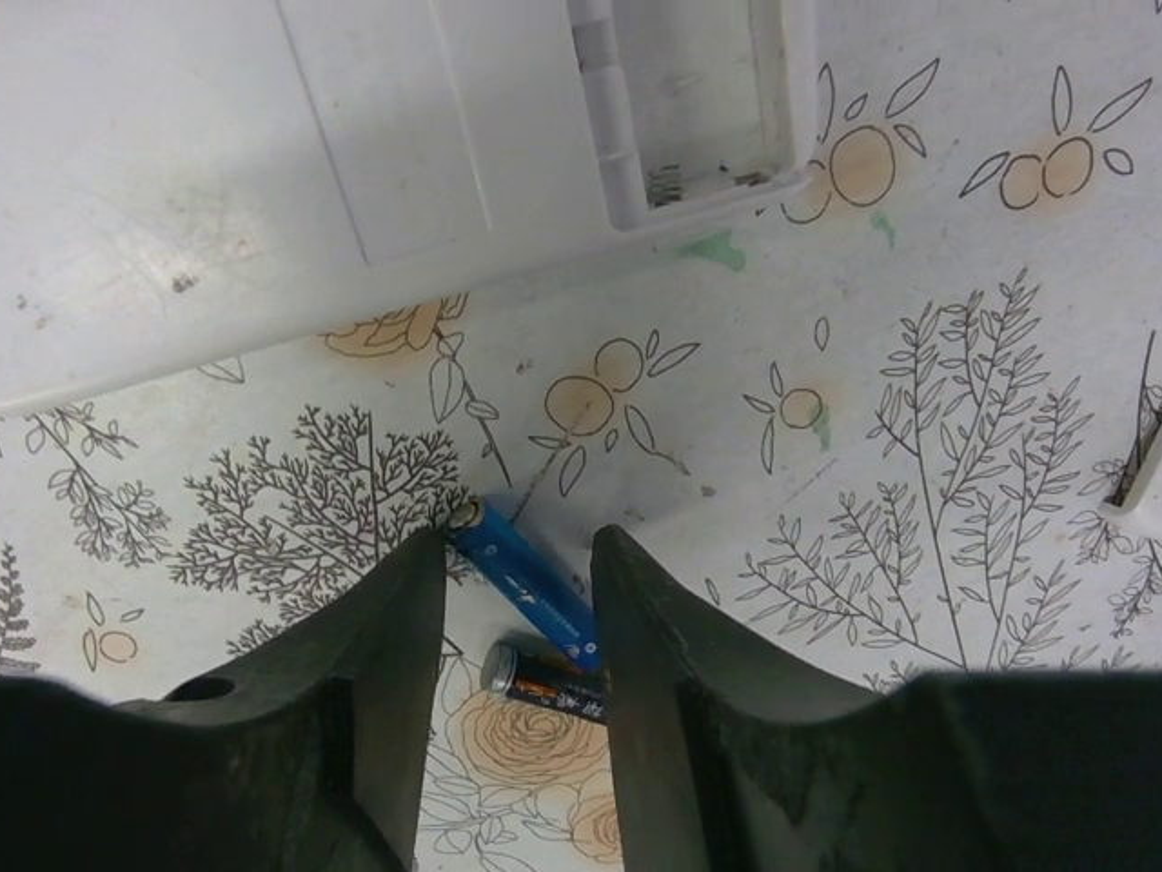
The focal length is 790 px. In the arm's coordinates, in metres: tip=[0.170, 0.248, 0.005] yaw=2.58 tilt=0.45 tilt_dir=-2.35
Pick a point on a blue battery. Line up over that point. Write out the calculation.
Blue battery: at (483, 536)
Where the gripper would land: (517, 541)
Offset right in the picture ≈ -0.006 m
Offset up in the picture ≈ 0.002 m
Picture right, in the arm's axes = (cos(yaw), sin(yaw)) = (cos(2.58), sin(2.58)) = (-0.846, 0.533)
Picture up, in the arm's axes = (-sin(yaw), cos(yaw)) = (-0.533, -0.846)
Move = offset right × picture right + offset up × picture up = -0.006 × (-0.846, 0.533) + 0.002 × (-0.533, -0.846) = (0.004, -0.005) m
Target = tip + move = (0.170, 0.248) + (0.004, -0.005) = (0.174, 0.243) m
Distance to move = √(0.004² + (-0.005)²) = 0.006 m
Lined up before the move (within 0.02 m)? 0.006 < 0.02, so yes
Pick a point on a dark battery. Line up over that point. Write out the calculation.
Dark battery: at (527, 680)
Where the gripper would land: (517, 541)
Offset right in the picture ≈ 0.002 m
Offset up in the picture ≈ -0.029 m
Picture right, in the arm's axes = (cos(yaw), sin(yaw)) = (cos(2.58), sin(2.58)) = (-0.846, 0.533)
Picture up, in the arm's axes = (-sin(yaw), cos(yaw)) = (-0.533, -0.846)
Move = offset right × picture right + offset up × picture up = 0.002 × (-0.846, 0.533) + (-0.029) × (-0.533, -0.846) = (0.014, 0.026) m
Target = tip + move = (0.170, 0.248) + (0.014, 0.026) = (0.184, 0.274) m
Distance to move = √(0.014² + 0.026²) = 0.030 m
Lined up before the move (within 0.02 m)? 0.030 ≥ 0.02, so no
